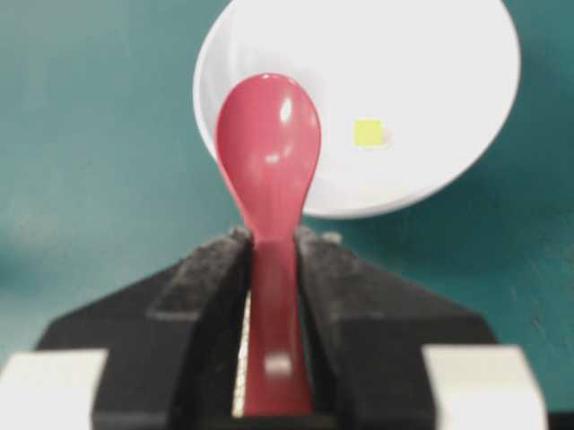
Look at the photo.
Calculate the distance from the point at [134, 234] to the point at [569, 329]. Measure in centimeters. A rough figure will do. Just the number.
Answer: 24
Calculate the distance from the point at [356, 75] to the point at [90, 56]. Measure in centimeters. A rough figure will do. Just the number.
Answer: 19
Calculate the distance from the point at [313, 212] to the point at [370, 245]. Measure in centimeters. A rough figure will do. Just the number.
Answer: 7
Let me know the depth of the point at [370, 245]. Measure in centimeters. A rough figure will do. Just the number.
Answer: 32
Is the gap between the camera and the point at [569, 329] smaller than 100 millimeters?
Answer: No.
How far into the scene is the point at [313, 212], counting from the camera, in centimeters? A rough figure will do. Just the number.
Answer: 26
